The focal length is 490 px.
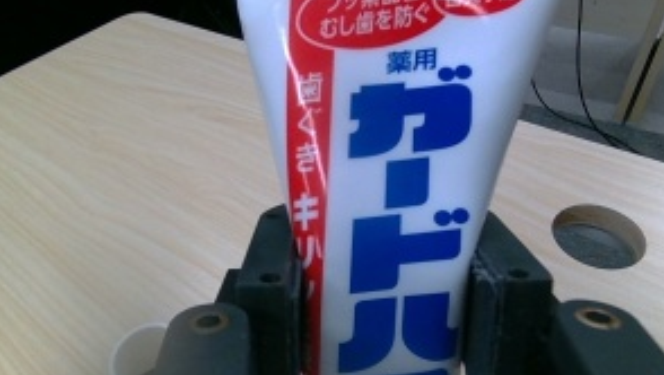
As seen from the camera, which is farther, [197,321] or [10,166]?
[10,166]

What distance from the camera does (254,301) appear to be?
7.4 cm

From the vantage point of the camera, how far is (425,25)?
2.83 inches

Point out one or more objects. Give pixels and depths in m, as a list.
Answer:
- toothpaste tube [394,202]: 0.077 m

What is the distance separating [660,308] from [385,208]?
0.770 feet

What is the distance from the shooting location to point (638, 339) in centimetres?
6.5

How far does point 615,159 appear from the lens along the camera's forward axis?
1.064 feet

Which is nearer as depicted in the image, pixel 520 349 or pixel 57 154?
pixel 520 349

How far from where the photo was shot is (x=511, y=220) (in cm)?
29.5

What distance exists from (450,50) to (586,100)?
4.839ft

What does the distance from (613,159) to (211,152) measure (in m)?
0.281

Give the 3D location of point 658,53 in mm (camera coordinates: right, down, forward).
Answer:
(787, -323, 1197)

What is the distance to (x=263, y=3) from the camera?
2.93 inches

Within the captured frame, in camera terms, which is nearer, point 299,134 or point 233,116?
point 299,134

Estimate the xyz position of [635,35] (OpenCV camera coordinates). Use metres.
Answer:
(0.734, -0.368, 1.203)

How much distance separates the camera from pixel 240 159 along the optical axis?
1.190ft

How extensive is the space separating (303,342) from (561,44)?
1.423 metres

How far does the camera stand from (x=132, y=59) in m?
0.496
